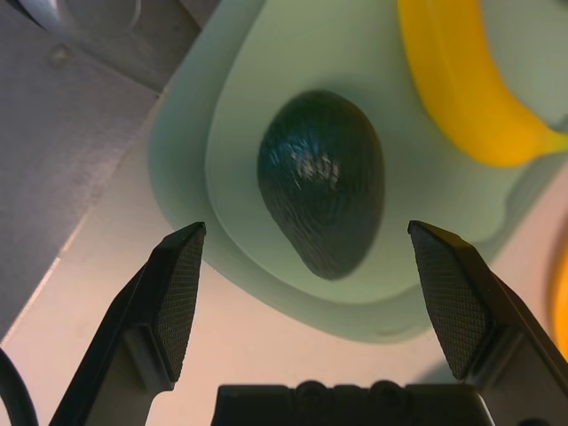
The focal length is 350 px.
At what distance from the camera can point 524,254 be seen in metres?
0.203

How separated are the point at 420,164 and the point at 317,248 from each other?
0.244 ft

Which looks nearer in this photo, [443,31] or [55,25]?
[443,31]

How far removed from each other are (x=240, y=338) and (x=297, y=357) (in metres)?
0.035

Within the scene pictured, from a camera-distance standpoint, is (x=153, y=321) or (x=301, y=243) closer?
(x=153, y=321)

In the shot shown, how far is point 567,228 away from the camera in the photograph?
7.96 inches

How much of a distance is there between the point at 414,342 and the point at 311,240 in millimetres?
101

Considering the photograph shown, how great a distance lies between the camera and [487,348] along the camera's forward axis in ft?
0.259

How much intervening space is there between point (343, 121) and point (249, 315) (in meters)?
0.112

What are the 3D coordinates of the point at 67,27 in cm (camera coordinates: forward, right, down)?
(25.8, -15.8, -13.8)

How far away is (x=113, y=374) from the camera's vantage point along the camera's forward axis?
0.071 meters

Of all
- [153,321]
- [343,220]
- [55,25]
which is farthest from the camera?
[55,25]

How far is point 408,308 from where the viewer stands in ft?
0.655

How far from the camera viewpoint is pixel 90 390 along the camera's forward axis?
6.6 centimetres

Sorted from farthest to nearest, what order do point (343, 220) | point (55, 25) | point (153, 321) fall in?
point (55, 25) → point (343, 220) → point (153, 321)

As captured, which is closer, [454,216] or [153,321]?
[153,321]

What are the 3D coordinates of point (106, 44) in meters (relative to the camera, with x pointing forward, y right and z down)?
(0.275, -0.138, -0.133)

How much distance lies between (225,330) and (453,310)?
128 millimetres

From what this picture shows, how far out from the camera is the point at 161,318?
0.083 m

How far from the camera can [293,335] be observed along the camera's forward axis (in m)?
0.195

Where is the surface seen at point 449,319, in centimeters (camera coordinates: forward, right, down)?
(9.6, 4.7, 3.0)

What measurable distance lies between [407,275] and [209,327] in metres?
0.113

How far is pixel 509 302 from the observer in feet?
0.266
